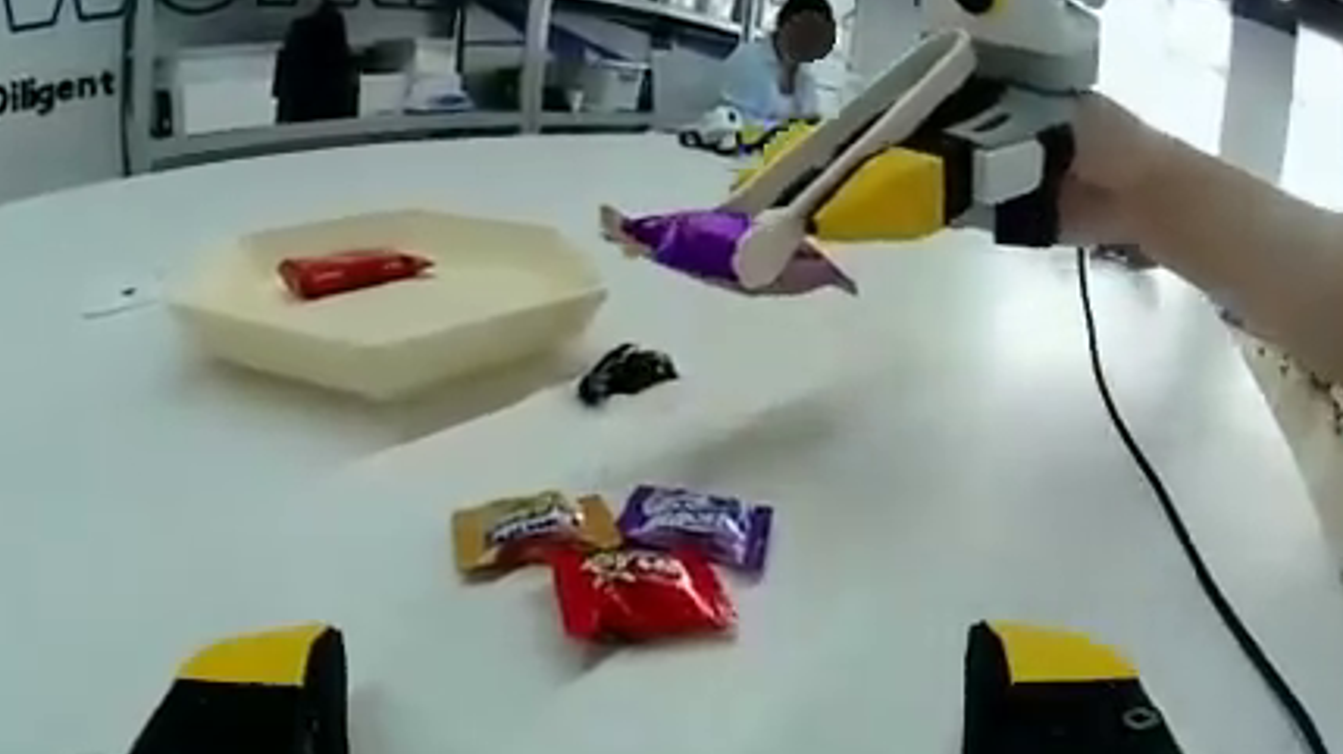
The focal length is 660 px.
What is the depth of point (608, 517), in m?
0.186
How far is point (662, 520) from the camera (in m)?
0.184
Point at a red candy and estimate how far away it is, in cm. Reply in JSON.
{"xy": [627, 592], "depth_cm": 15.0}
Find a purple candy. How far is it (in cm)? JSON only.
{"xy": [671, 517], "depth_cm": 18.4}
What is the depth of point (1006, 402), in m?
0.298
